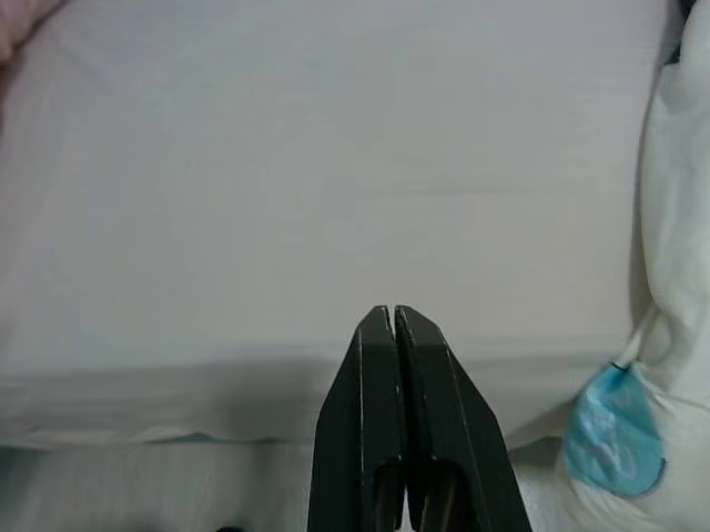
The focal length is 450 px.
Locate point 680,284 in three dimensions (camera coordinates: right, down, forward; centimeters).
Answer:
(22.6, 1.5, 31.6)

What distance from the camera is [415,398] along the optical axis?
7.6 cm

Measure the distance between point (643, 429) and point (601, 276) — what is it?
0.112 m

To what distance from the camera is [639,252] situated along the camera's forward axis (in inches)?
14.09

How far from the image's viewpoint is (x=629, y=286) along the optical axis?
34.7 cm

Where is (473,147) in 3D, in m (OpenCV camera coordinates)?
(0.114, -0.110, 0.440)

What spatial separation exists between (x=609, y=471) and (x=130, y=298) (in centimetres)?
40.7

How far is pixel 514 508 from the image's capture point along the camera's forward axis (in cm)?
6.4

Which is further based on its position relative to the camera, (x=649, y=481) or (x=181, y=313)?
(x=181, y=313)

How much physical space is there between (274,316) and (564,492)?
264 millimetres

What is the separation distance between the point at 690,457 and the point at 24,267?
21.73 inches

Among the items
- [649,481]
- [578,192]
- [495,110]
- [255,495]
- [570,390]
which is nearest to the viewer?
[649,481]

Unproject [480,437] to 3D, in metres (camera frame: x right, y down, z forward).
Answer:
(0.020, 0.027, 0.071)

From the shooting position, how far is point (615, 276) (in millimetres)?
352

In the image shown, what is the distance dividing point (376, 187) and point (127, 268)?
24.5cm

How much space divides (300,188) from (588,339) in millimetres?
282

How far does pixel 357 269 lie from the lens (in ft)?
1.293

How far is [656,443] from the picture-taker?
299 mm

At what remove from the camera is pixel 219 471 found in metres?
0.822

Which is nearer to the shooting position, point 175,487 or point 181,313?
point 181,313

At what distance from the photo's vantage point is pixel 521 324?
350 millimetres

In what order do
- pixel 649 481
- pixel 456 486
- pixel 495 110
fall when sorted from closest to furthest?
pixel 456 486 → pixel 649 481 → pixel 495 110

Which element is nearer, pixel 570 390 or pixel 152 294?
pixel 570 390
